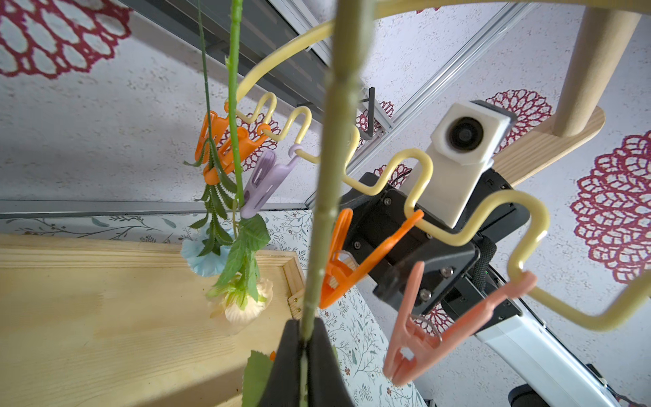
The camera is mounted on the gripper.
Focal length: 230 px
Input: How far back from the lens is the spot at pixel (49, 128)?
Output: 28.0 cm
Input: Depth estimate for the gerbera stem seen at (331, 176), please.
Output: 5.1 cm
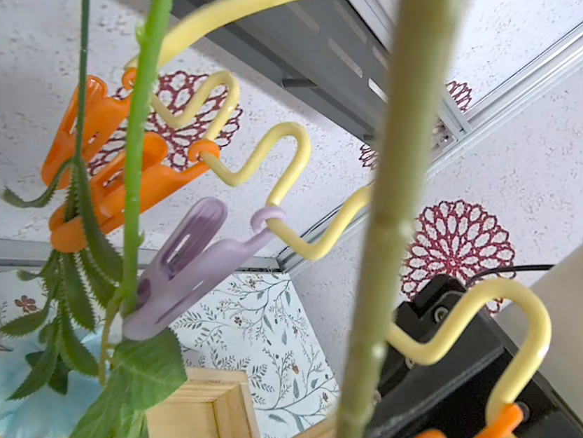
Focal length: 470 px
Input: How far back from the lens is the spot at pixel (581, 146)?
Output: 69.7 cm
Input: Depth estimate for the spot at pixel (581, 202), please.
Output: 69.2 cm
